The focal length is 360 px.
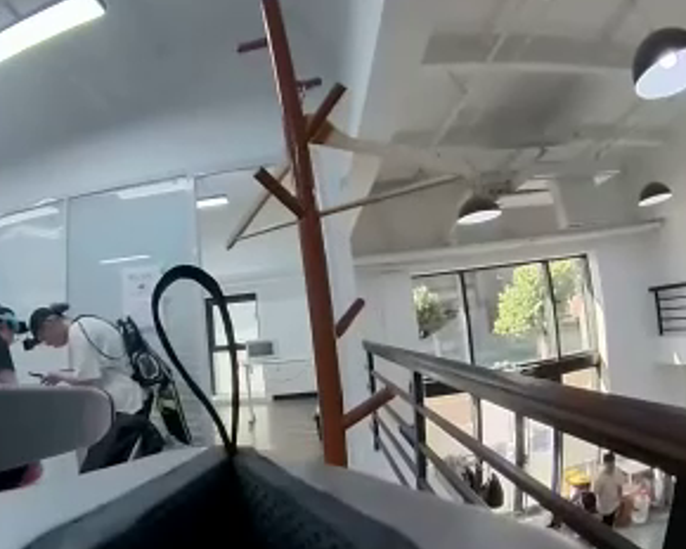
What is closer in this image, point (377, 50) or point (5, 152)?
point (377, 50)

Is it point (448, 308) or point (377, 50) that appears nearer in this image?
point (377, 50)

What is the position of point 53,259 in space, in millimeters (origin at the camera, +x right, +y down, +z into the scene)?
(-2324, -129, 2266)

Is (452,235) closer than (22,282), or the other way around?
(22,282)

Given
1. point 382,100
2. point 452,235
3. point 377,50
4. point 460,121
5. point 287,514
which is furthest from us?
point 452,235

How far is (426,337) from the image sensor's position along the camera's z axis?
549.2 centimetres

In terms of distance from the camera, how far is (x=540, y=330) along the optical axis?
5.603 meters

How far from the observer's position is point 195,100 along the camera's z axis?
256.9cm

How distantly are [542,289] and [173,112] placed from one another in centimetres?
571.0

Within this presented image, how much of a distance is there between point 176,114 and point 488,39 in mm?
2917

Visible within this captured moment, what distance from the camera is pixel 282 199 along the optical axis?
46.5cm

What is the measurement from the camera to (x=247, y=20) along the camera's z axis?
2448mm

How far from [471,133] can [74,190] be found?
4471mm

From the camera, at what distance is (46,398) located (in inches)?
3.96

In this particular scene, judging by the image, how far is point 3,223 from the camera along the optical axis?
2.249 meters

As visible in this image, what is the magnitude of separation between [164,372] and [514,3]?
12.748ft

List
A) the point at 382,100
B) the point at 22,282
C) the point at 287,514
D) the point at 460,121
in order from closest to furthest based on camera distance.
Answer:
the point at 287,514 → the point at 382,100 → the point at 22,282 → the point at 460,121

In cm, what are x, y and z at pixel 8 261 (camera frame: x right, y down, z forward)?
(-286.3, -11.7, 221.1)

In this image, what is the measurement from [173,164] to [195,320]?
1.237 meters

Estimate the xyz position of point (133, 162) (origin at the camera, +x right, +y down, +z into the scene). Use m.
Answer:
(-1.633, -0.930, 2.445)

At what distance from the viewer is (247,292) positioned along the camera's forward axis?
4529 mm

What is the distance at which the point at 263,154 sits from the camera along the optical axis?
2536 mm

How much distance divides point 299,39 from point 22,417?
317.3 cm
